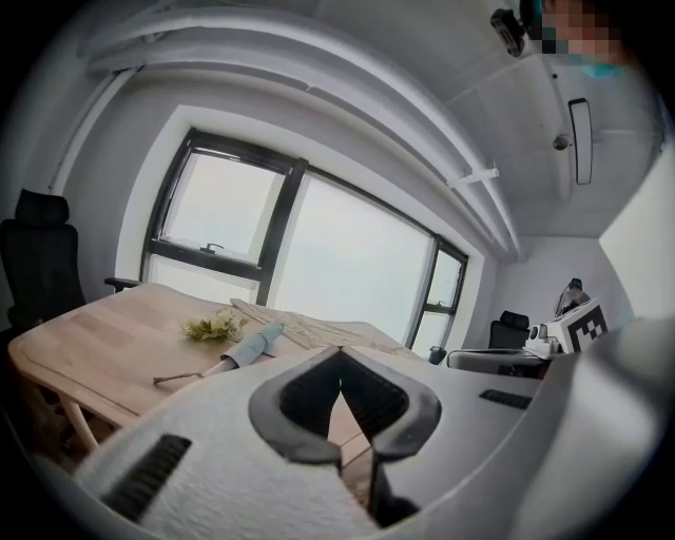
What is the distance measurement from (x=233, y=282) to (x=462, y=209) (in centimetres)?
225.6

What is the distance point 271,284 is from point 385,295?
43.47 inches

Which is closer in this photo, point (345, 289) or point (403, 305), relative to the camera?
point (345, 289)

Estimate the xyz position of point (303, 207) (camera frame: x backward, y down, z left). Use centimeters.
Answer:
(-119.1, -48.2, 26.6)

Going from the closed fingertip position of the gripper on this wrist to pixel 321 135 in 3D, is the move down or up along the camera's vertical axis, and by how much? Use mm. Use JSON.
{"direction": "up", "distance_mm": 896}

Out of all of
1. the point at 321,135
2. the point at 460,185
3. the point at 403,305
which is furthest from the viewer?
the point at 403,305

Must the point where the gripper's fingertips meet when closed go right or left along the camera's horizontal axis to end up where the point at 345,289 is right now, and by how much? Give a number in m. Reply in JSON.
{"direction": "right", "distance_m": 0.066}

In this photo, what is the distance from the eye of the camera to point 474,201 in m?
1.18

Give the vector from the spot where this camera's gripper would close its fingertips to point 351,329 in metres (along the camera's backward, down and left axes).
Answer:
(-0.758, 0.294, -0.075)

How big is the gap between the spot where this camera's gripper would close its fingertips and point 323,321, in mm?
830

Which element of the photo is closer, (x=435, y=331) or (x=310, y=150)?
(x=310, y=150)

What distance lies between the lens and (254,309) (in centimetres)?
73.5

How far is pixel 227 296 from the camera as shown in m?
1.01

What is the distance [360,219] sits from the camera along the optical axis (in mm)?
1396

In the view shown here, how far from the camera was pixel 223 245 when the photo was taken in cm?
99.1

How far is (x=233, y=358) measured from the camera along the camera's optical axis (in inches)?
12.54

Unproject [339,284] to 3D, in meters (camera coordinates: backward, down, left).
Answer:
(-1.371, 0.137, -0.018)

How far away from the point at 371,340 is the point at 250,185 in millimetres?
1302

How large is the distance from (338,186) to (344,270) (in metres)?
0.72

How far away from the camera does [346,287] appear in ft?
4.59

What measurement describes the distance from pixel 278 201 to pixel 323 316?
0.98 meters

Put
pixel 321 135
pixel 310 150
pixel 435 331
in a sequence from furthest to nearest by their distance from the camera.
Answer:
1. pixel 435 331
2. pixel 310 150
3. pixel 321 135

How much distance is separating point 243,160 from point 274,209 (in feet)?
1.49

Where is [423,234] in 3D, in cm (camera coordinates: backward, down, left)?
(-174.7, -40.5, -103.2)

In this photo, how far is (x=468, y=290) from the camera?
1989mm

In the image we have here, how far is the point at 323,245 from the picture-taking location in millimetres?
1283

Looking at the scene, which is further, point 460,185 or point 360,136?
point 460,185
